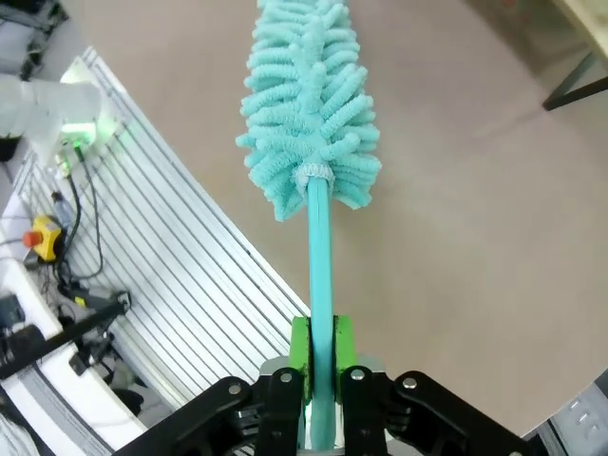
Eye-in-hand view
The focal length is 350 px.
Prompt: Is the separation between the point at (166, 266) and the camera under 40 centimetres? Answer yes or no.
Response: no

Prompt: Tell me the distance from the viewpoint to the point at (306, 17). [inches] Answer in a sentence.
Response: From where the picture was taken, the point at (306, 17) is about 6.5 inches away.

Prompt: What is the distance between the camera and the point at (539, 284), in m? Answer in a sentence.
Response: The range from the camera to the point at (539, 284) is 0.338 metres.

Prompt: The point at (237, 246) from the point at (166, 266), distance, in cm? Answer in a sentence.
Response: The distance separating the point at (237, 246) and the point at (166, 266) is roughly 15.1 centimetres.

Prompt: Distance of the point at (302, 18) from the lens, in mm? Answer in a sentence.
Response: Along the camera's viewing axis, the point at (302, 18) is 166 millimetres out.

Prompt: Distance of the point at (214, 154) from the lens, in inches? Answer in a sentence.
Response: The distance between the lens and the point at (214, 154) is 17.1 inches.

